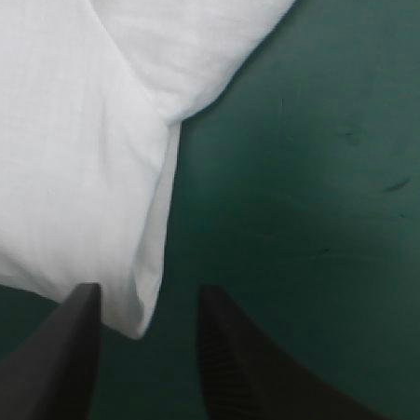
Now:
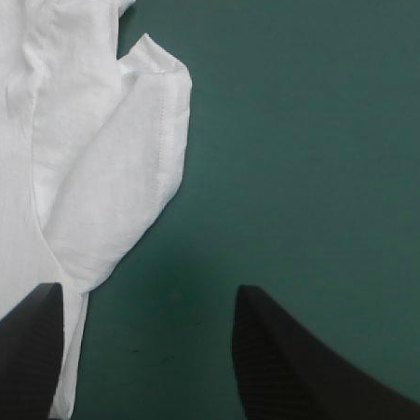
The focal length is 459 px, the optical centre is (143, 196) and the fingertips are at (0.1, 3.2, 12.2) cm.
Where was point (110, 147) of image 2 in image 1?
out of view
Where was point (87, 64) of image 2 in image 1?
out of view
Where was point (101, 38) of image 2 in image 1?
out of view
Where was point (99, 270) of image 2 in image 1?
[202, 75]
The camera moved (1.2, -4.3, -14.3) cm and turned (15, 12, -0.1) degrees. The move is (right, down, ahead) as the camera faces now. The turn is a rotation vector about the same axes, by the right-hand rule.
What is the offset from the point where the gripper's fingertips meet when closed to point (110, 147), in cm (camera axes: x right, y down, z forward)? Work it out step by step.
In image 1: out of view, so can't triangulate
Depth by eye ≈ 29.8 cm
Right of the camera = (x − centre x) × depth / focal length = (110 − 143) × 29.8 / 459 = -2.1 cm
Down from the camera = (y − centre y) × depth / focal length = (147 − 196) × 29.8 / 459 = -3.2 cm
Offset = (right, down, depth) − fingertips = (-2.1, -3.2, 29.8) − (0.1, 3.2, 12.2) = (-2.2, -6.4, 17.6) cm
Between the fingers? no
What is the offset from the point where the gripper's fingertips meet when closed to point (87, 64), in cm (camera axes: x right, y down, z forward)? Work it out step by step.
In image 1: out of view, so can't triangulate
Depth by eye ≈ 30.1 cm
Right of the camera = (x − centre x) × depth / focal length = (87 − 143) × 30.1 / 459 = -3.7 cm
Down from the camera = (y − centre y) × depth / focal length = (64 − 196) × 30.1 / 459 = -8.7 cm
Offset = (right, down, depth) − fingertips = (-3.7, -8.7, 30.1) − (0.1, 3.2, 12.2) = (-3.8, -11.9, 17.9) cm
Between the fingers? no
